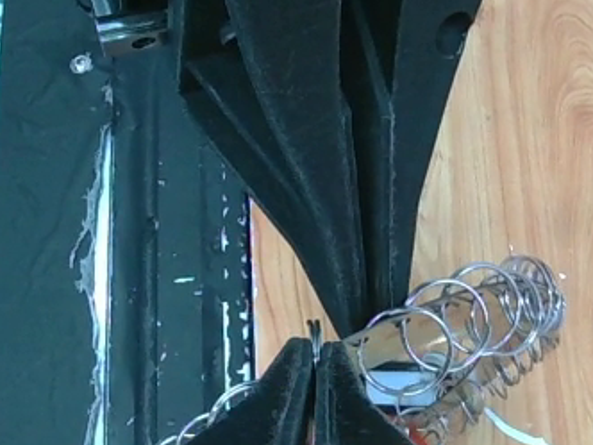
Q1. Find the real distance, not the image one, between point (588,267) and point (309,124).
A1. About 21.8cm apart.

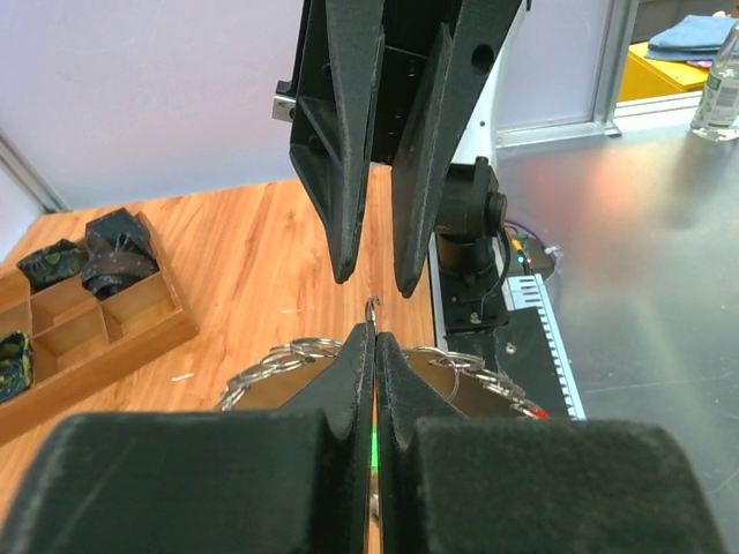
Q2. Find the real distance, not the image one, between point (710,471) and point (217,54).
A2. About 77.9cm apart.

